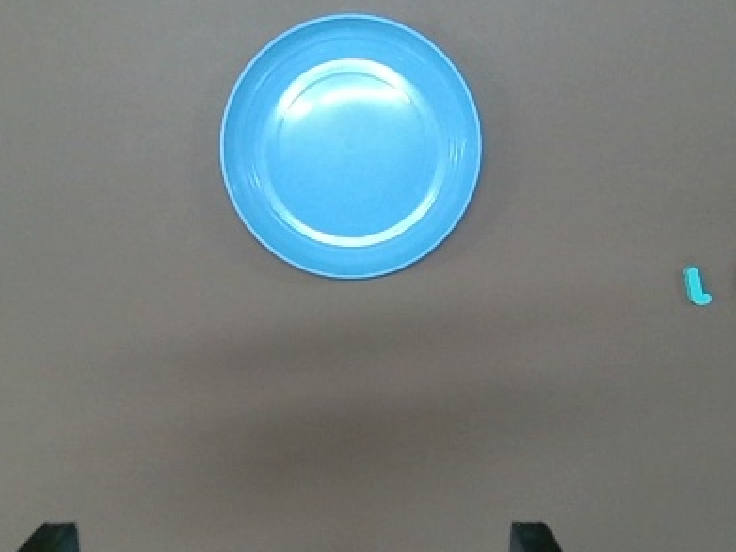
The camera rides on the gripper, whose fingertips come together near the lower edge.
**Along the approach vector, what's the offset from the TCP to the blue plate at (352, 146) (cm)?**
41.3

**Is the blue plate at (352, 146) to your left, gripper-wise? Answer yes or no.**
no

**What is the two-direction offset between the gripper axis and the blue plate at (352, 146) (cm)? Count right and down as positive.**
[1.7, -11.7]

